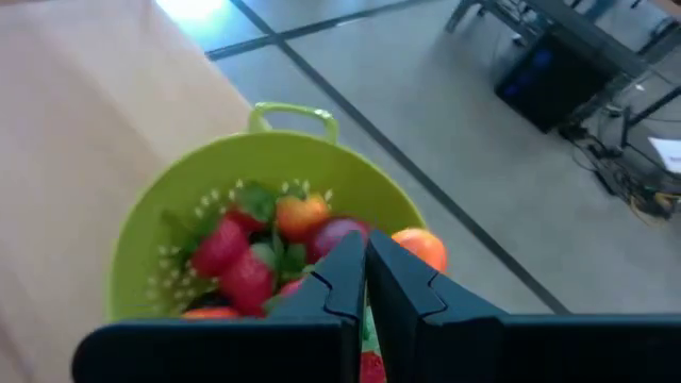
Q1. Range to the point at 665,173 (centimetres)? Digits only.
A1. 247.6

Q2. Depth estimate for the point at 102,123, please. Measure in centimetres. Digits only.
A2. 24.3

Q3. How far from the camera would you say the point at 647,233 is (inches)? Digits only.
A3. 81.1

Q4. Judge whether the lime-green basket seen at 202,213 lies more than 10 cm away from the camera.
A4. yes

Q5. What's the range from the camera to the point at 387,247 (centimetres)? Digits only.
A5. 9.2

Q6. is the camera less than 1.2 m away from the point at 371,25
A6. no

